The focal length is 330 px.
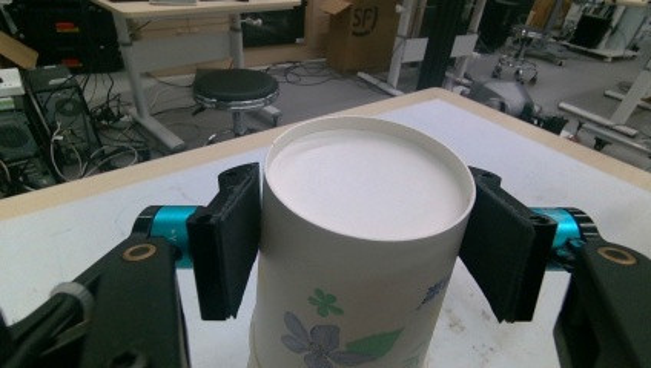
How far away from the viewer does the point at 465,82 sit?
2499 millimetres

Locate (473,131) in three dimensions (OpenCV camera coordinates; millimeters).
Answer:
(260, -89, 578)

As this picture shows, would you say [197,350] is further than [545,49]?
No

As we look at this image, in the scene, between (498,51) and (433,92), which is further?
(498,51)

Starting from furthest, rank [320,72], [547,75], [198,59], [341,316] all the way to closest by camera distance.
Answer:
[547,75] → [320,72] → [198,59] → [341,316]

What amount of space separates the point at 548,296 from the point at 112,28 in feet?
8.52

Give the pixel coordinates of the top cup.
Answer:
(361, 230)

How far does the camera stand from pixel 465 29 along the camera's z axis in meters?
2.44

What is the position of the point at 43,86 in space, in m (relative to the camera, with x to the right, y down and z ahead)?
(-1.088, -0.371, 1.278)

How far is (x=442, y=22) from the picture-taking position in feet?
4.19

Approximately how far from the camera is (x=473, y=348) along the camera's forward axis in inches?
10.17

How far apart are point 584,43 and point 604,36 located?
0.17 m

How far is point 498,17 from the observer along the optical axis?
324.3 cm

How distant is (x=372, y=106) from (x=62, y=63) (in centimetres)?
240.5

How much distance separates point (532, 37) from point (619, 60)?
1593mm

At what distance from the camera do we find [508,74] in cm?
283.1

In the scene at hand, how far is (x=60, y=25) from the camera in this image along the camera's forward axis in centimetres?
202.3

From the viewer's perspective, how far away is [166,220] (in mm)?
78
